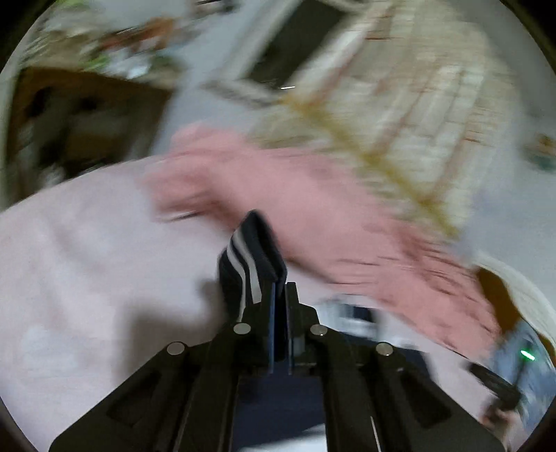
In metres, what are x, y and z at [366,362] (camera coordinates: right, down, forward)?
(0.034, 0.049, 0.064)

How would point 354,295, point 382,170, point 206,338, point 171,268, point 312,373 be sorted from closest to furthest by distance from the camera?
point 312,373, point 206,338, point 171,268, point 354,295, point 382,170

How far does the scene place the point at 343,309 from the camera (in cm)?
42.0

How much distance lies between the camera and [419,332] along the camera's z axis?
523 millimetres

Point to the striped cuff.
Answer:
[250, 257]

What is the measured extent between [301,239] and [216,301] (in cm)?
21.0

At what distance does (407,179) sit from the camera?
934 mm

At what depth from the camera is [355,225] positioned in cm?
51.7

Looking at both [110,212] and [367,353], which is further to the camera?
[110,212]

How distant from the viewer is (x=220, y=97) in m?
0.963

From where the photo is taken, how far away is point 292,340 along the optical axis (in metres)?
0.075

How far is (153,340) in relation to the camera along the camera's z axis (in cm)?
18.8

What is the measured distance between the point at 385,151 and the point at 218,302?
1.041 m

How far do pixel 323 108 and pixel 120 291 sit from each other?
3.198ft

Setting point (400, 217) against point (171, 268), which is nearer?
point (171, 268)

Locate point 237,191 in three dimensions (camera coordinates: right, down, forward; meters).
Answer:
(-0.068, -0.072, 0.368)

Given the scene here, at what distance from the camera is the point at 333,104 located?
2.641 ft

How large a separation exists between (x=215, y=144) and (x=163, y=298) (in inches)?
11.83
